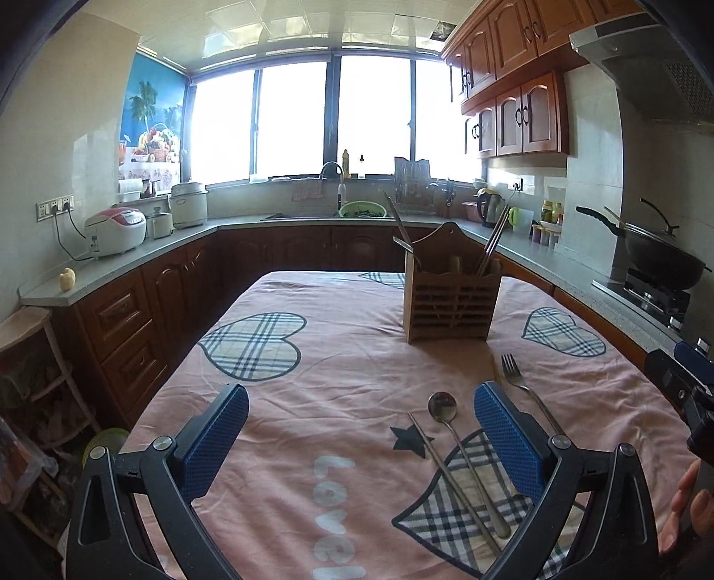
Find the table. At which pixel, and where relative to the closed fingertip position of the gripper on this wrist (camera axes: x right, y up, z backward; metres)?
[339, 357], offset (-0.026, -0.039, -0.264)

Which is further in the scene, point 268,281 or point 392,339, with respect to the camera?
point 268,281

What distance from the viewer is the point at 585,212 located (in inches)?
24.80

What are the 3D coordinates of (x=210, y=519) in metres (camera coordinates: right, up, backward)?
(-0.124, -0.179, -0.156)

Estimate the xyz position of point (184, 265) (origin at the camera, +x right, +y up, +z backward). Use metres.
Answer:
(-0.824, 0.196, -1.130)

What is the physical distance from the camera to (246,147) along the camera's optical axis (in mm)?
1813

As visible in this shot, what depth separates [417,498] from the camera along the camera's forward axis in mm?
195

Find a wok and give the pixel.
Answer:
(661, 259)

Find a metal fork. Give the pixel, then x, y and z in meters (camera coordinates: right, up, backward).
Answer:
(520,384), at (0.225, -0.108, -0.327)

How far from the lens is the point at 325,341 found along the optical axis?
0.43 meters

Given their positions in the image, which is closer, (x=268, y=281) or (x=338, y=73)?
(x=268, y=281)

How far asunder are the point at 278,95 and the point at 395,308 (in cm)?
211.8

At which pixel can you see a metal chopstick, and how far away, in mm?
[446, 473], 216 mm

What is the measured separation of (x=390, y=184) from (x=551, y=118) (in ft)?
4.04

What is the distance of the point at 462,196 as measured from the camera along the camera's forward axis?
183.2cm

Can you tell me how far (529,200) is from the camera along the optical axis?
58.68 inches

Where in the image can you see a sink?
(297, 215)

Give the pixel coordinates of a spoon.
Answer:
[464, 455]

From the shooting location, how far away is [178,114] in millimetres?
1453

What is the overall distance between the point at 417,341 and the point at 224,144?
2.24m

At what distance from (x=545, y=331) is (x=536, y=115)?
117.8cm

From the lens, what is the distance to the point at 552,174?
1193 mm

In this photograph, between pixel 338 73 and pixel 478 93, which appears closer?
pixel 478 93
